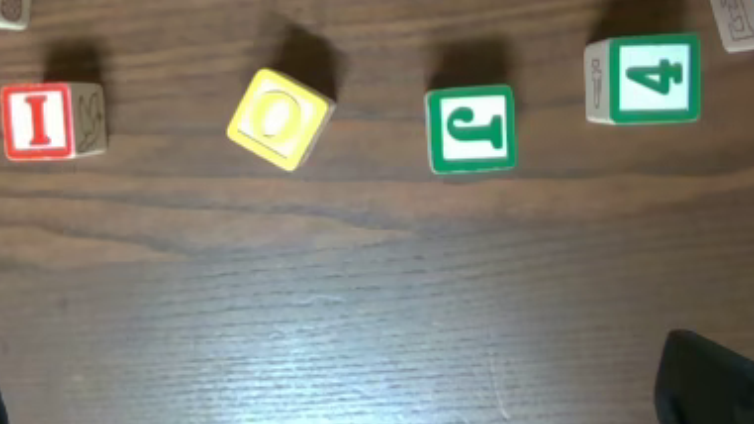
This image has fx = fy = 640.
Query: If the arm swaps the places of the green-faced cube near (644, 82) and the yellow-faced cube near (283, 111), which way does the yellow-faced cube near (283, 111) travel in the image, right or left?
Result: Right.
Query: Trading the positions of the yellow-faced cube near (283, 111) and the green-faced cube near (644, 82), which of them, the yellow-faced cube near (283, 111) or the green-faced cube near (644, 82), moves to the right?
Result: The yellow-faced cube.
